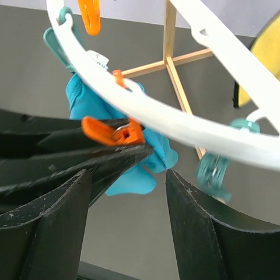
Q1. Which side would I find the pinched orange clip @ 110,131 on relative to my fingers, left or right? Reply in plain English.
A1. Measured against the claw, the pinched orange clip @ 110,131 lies left.

Q2. Measured only along the gripper's pointing direction, how far away from the fingertips is the pinched orange clip @ 110,131 in millimetres? No need to be exact. Reply in plain English.
A2. Only counting the approach direction, the pinched orange clip @ 110,131 is forward of the fingertip plane by 26 mm.

